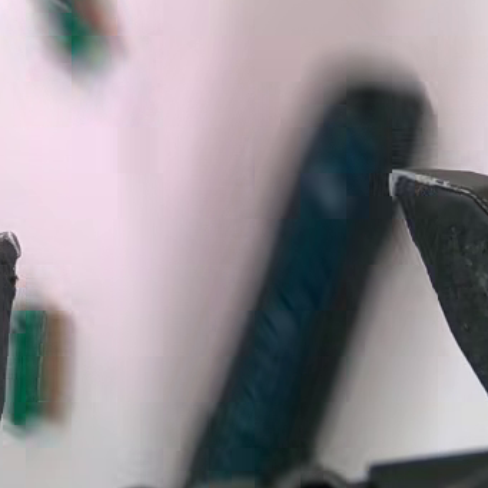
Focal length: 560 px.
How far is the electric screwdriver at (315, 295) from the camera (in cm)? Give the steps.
Physical size ≈ 2.8 cm
Opposite edges: (264, 277), (357, 311)
Size in pixels = √((357 - 264)² + (311 - 277)²) = 99 px
Distance from the camera = focal length · physical size / size in pixels = 560 · 2.8 / 99 = 15.8 cm
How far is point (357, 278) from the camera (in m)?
0.159
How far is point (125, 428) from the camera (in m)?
0.194
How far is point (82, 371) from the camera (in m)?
0.201
